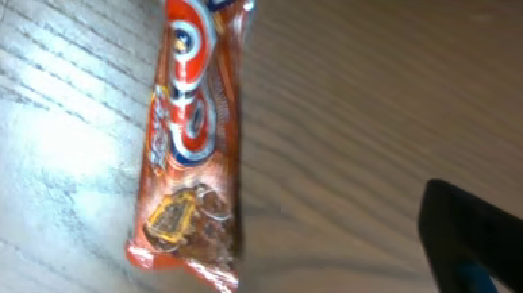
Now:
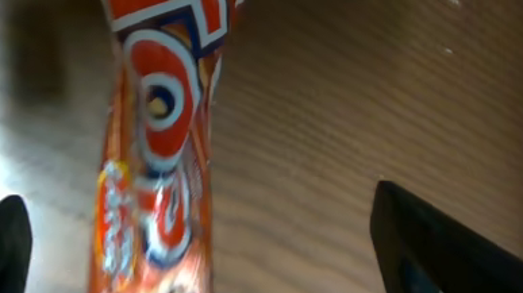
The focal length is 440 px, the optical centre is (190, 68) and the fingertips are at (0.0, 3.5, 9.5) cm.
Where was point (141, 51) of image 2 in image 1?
[170, 4]
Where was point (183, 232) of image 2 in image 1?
[205, 142]
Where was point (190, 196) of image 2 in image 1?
[216, 118]
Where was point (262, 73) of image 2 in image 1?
[289, 26]
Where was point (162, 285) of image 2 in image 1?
[187, 178]
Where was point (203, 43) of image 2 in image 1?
[217, 0]
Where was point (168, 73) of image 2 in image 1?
[188, 21]
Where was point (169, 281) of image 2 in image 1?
[194, 177]
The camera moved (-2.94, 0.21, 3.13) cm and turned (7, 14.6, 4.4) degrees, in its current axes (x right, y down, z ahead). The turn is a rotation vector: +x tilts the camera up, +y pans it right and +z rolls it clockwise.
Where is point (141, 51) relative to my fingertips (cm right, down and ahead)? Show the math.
In image 1: (170, 4)
Lens distortion: small
Without the rotation = (170, 4) rotated by (-7, -14.6, -4.4) degrees = (52, 63)
Disparity in x = 52 - 141 = -89 px
Pixels from centre = 52 - 190 = -138 px
Depth = (focal length * move right - pixels from centre * move ahead) / disparity = (440 * (-2.94) - (-138) * 3.13) / (-89) = (-1293.6 - (-431.94)) / (-89) = -861.66 / (-89) = 9.7 cm
Right of the camera = (x - centre x) * depth / focal length = (141 - 190) * 9.7 / 440 = -1.1 cm
Down from the camera = (y - centre y) * depth / focal length = (51 - 68) * 9.7 / 440 = -0.4 cm
Offset = (right, down, depth) - fingertips = (-1.1, -0.4, 9.7) - (0.0, 3.5, 9.5) = (-1.1, -3.9, 0.2) cm
Between the fingers? no
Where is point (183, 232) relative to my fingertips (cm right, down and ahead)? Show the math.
In image 1: (205, 142)
Lens distortion: small
Without the rotation = (205, 142) rotated by (-7, -14.6, -4.4) degrees = (98, 204)
Disparity in x = 98 - 183 = -85 px
Pixels from centre = 98 - 190 = -92 px
Depth = (focal length * move right - pixels from centre * move ahead) / disparity = (440 * (-2.94) - (-92) * 3.13) / (-85) = (-1293.6 - (-287.96)) / (-85) = -1005.64 / (-85) = 11.8 cm
Right of the camera = (x - centre x) * depth / focal length = (183 - 190) * 11.8 / 440 = -0.2 cm
Down from the camera = (y - centre y) * depth / focal length = (232 - 68) * 11.8 / 440 = 4.4 cm
Offset = (right, down, depth) - fingertips = (-0.2, 4.4, 11.8) - (0.0, 3.5, 9.5) = (-0.2, 0.9, 2.3) cm
Between the fingers? no
